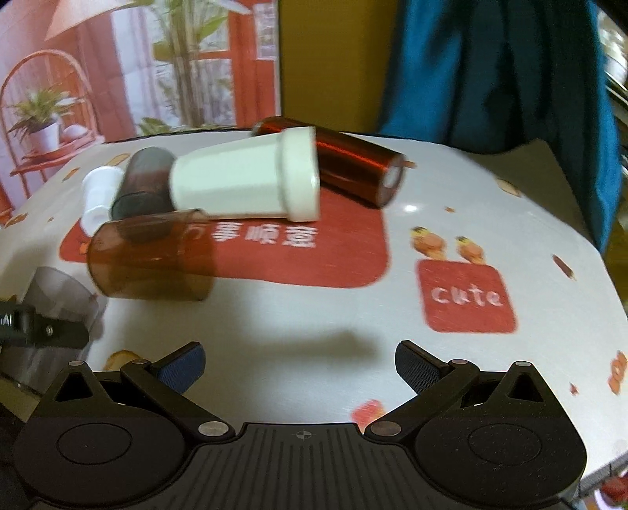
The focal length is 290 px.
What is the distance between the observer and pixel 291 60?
500 millimetres

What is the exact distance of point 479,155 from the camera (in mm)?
412

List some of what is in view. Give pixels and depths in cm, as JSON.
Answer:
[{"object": "white tablecloth", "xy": [314, 314], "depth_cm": 21.3}, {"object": "shiny red cylinder", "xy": [353, 165], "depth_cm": 27.1}, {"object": "large white cup", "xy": [251, 181], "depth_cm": 22.9}, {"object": "brown translucent cup", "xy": [145, 255], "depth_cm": 17.6}, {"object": "blue cloth", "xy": [502, 71], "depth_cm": 26.9}, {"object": "dark cup", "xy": [143, 184], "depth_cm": 23.3}]

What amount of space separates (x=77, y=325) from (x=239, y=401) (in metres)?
0.111

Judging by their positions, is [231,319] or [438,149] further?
[438,149]

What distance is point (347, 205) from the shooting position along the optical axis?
0.984ft

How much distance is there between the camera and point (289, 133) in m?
0.226

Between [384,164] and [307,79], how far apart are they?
1.285 ft

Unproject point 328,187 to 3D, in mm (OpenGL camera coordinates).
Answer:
(29, 97, -320)

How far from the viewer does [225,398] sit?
0.170 m

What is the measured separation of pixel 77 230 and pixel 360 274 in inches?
13.16

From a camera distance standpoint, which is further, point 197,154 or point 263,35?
point 263,35

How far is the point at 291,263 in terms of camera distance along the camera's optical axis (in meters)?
0.246

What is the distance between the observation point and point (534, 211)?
313mm

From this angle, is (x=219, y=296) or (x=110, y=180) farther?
(x=110, y=180)

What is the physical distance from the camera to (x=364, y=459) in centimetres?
4.7

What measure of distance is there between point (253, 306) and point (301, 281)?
44mm

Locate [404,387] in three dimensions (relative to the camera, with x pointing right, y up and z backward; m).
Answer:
(0.066, -0.074, -0.175)
